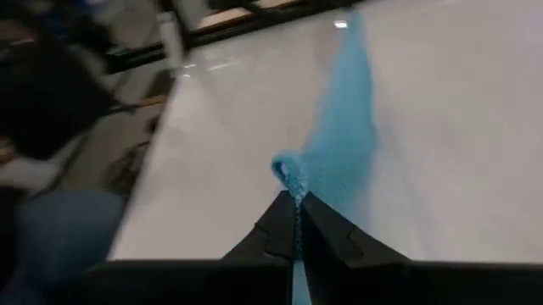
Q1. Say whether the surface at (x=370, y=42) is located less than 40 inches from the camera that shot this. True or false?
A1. True

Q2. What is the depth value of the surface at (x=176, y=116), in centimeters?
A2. I'd say 54.6 centimeters.

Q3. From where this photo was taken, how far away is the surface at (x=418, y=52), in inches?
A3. Close to 18.1 inches.

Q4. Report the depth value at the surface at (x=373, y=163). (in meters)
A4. Estimated at 0.356 meters.

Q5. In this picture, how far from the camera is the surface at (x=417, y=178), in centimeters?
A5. The surface at (x=417, y=178) sits about 32.6 centimeters away.

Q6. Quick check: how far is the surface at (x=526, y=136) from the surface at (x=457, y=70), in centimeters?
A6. I get 14.3 centimeters.

